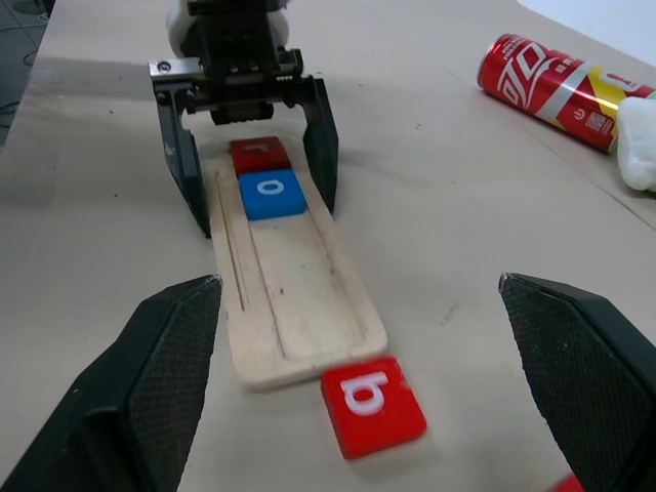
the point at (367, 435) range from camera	13 cm
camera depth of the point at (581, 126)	31 cm
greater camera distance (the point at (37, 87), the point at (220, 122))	The point at (37, 87)
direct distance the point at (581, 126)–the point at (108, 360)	35 cm
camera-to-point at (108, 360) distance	6 cm
